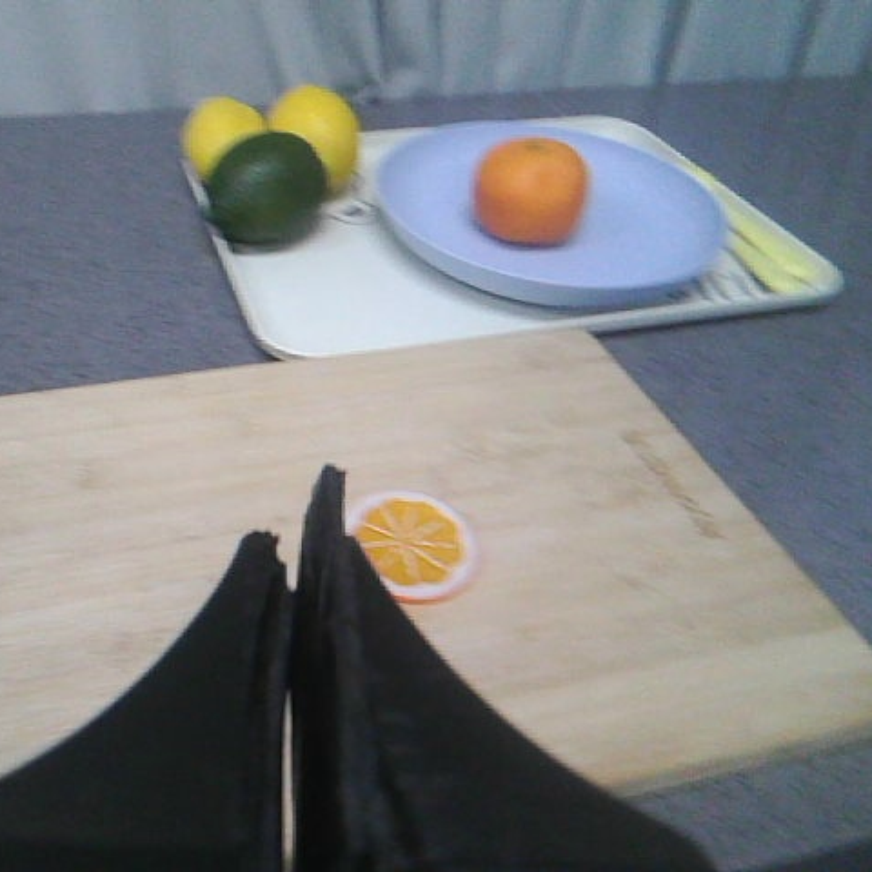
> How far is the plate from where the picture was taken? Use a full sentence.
The z-distance from the camera to the plate is 618 millimeters.
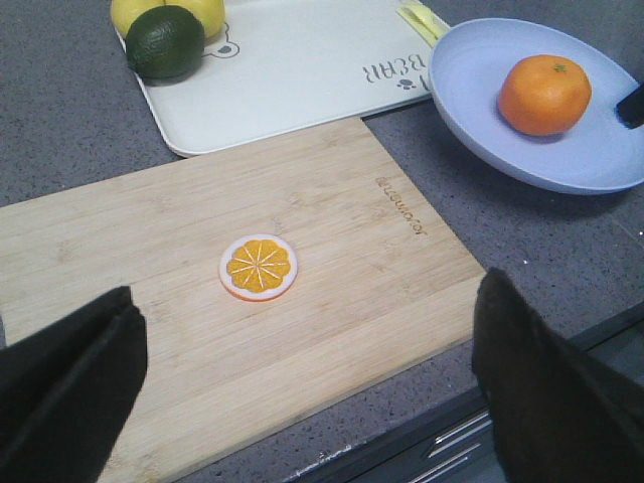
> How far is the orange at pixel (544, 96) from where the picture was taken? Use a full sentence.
The z-distance from the camera to the orange at pixel (544, 96) is 433 millimeters.
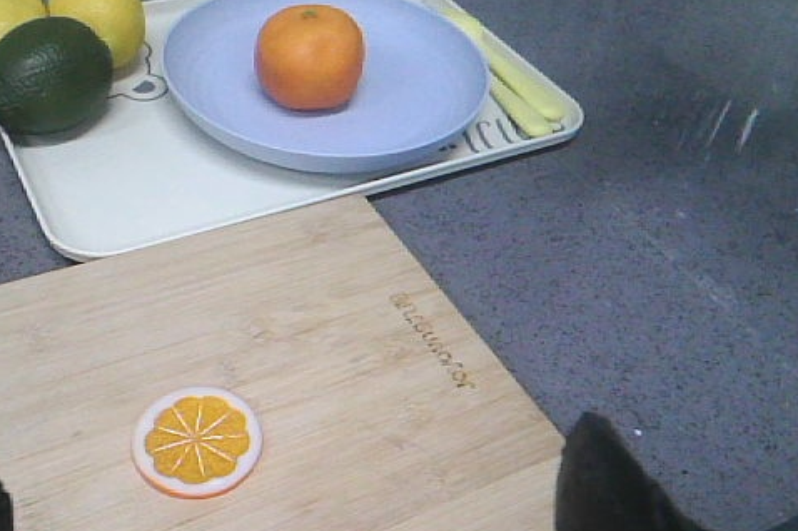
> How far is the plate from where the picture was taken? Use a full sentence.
The z-distance from the camera to the plate is 605 millimeters.
